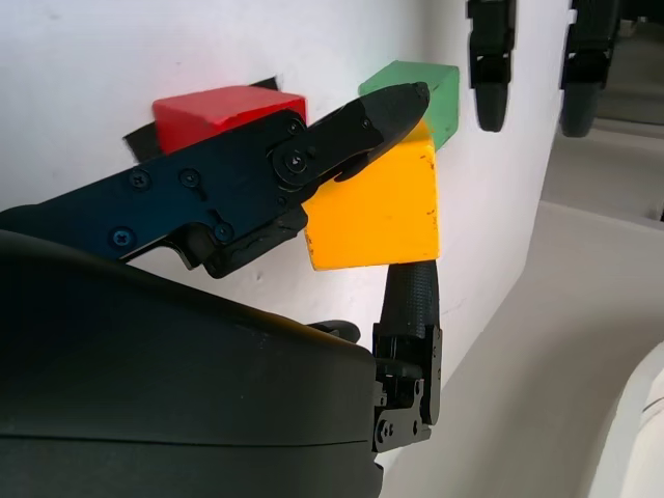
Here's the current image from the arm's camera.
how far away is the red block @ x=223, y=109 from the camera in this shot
5.8 in
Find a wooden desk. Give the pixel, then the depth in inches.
not in this picture
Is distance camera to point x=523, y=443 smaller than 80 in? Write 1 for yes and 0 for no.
1
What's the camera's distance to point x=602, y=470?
26.2 in
